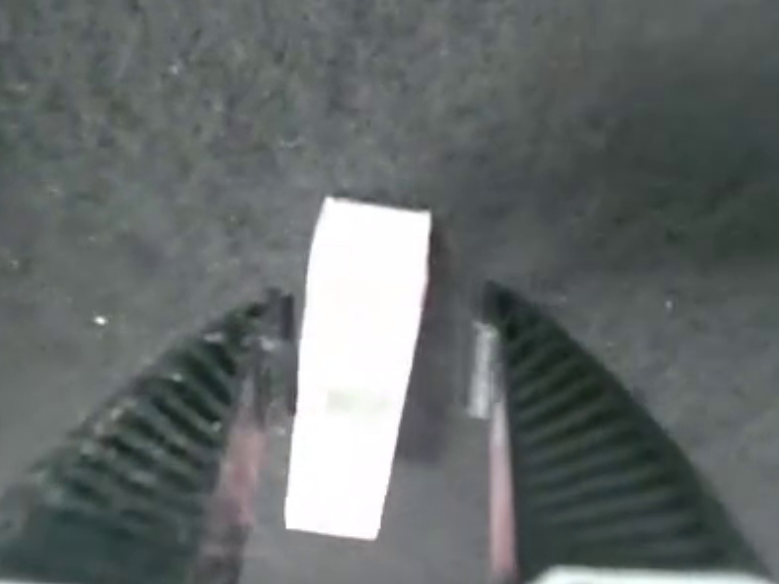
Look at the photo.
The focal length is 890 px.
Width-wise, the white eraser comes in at 0.016 metres.
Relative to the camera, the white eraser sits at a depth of 0.122 metres.
